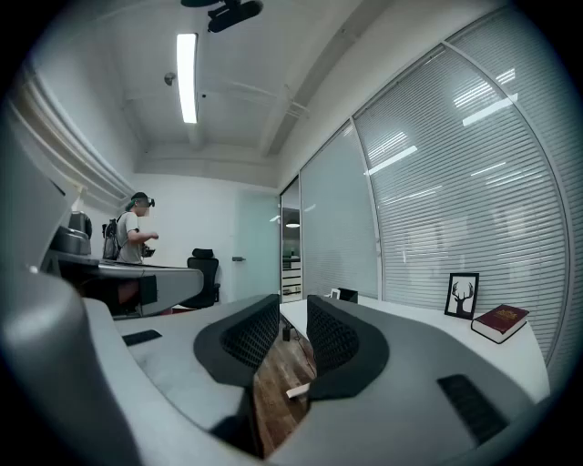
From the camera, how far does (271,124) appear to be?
2.079 m

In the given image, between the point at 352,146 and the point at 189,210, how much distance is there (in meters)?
2.736

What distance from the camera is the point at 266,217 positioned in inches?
107.23

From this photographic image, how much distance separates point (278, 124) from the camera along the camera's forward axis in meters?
2.087

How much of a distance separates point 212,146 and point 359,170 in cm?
313.8

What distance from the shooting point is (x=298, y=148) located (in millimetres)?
2102

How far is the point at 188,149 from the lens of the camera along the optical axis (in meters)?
2.341

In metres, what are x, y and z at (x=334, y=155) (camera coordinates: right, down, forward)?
(0.437, -0.791, 1.313)

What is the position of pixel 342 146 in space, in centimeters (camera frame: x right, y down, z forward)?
(49.4, -83.7, 120.0)

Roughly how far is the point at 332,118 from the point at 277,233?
2.141 m

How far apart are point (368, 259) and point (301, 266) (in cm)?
104.6

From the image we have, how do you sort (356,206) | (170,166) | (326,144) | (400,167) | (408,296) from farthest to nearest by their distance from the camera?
(170,166), (326,144), (356,206), (400,167), (408,296)

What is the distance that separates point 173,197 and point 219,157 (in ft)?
4.228

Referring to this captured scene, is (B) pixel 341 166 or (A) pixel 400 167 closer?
(A) pixel 400 167

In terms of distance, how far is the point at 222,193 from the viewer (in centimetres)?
247.9

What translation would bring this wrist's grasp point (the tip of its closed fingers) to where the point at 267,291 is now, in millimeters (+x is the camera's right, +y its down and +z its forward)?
(-499, 1151, 2432)

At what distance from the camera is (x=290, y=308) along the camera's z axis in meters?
0.847

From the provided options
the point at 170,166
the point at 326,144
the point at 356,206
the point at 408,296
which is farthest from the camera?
the point at 170,166

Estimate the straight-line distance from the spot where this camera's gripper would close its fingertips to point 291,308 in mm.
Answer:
875

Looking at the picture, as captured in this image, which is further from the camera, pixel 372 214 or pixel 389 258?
pixel 372 214

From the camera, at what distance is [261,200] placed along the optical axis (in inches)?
108.06

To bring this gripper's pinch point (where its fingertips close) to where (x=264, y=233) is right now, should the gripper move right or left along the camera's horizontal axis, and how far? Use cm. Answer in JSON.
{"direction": "left", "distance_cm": 55.4}

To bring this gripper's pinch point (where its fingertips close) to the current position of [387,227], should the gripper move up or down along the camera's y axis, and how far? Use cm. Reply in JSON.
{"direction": "up", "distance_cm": 6.8}

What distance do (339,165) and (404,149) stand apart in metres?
0.653

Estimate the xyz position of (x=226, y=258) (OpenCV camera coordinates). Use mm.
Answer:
(-1213, 521, 2330)

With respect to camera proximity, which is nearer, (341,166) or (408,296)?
(408,296)

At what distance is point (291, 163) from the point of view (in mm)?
2322
